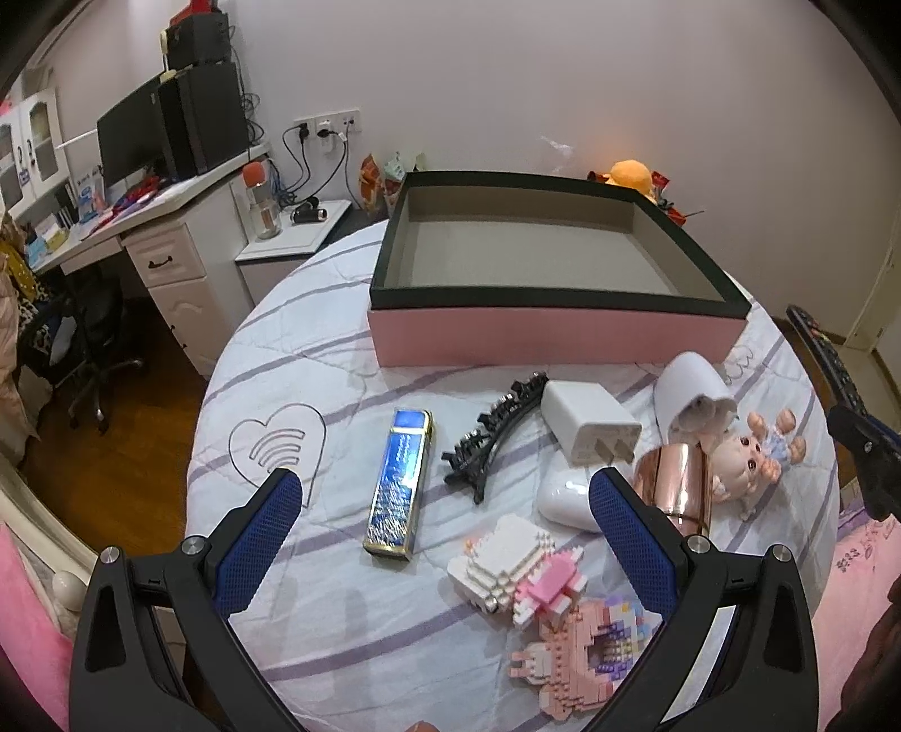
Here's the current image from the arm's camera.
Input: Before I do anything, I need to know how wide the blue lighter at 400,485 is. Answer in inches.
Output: 0.8 in
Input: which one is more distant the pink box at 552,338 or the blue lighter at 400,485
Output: the pink box
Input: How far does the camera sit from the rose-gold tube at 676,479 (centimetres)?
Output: 12.9 cm
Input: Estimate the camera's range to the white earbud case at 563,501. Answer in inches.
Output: 5.9 in
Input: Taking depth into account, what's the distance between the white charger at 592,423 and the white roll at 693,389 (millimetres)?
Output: 77 mm
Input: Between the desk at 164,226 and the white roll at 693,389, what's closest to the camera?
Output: the white roll
